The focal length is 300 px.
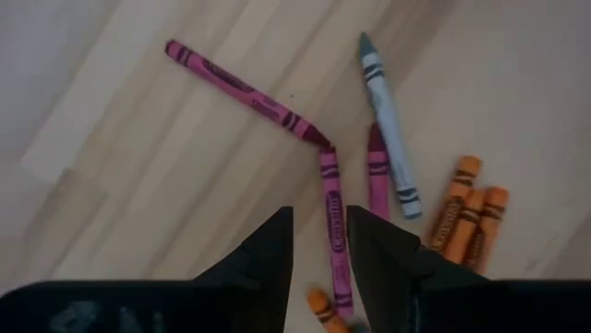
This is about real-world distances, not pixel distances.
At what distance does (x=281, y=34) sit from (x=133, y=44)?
0.073 meters

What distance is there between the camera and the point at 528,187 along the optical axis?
0.476 feet

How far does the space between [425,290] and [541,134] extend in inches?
5.37

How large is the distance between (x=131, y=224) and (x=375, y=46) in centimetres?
14.8

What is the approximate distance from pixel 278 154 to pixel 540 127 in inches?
5.08

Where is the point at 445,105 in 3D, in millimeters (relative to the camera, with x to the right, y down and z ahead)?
(72, -31, 145)

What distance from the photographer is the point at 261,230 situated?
82 millimetres

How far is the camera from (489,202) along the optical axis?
13.9cm

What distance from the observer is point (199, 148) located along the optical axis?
5.77 inches

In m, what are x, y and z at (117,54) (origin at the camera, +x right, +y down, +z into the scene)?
(-0.089, -0.057, 0.147)

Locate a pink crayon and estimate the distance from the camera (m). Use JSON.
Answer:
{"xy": [333, 230], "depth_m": 0.140}

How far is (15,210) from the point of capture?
0.147m

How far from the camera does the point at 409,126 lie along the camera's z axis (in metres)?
0.145

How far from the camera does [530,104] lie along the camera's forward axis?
0.145 meters

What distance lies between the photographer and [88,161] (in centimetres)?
14.7
